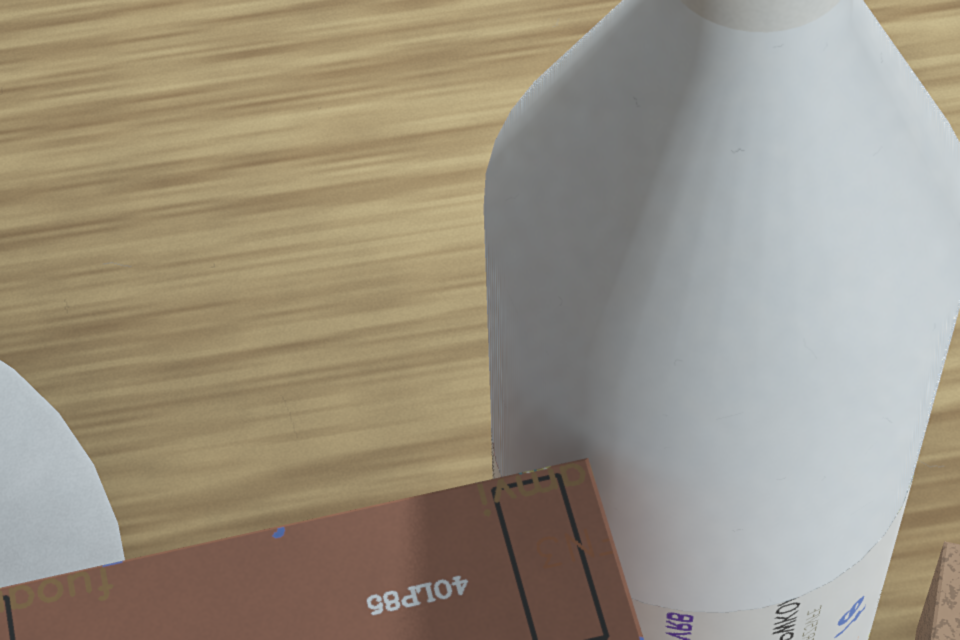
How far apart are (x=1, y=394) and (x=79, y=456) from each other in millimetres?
32

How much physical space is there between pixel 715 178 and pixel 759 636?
13.0 centimetres

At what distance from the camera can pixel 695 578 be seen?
43.6 centimetres

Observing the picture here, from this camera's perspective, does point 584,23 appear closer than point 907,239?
No

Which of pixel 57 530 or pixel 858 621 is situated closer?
pixel 858 621

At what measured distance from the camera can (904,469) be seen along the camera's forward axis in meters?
0.438

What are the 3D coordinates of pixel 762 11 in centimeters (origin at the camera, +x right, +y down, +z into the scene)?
(4.2, -4.6, 34.3)

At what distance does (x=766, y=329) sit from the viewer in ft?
1.233

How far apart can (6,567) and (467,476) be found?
0.129 m

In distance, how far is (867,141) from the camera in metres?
0.368

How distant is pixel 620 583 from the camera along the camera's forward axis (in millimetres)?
390

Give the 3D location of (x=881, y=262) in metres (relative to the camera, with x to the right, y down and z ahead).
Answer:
(0.067, -0.010, 0.378)

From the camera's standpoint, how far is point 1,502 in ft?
2.062

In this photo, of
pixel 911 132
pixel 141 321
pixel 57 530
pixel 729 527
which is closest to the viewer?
pixel 911 132

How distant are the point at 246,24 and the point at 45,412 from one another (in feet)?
0.540

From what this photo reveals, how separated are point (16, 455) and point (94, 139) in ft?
0.405

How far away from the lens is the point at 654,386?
1.260 ft

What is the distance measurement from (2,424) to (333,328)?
0.329 ft

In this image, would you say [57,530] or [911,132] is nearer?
[911,132]

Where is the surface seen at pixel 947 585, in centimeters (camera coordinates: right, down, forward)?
(11.6, 6.6, 56.4)

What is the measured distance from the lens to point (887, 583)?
2.041ft

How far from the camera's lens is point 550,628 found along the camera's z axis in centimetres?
38.6

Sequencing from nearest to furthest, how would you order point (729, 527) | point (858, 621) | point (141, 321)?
point (729, 527)
point (858, 621)
point (141, 321)
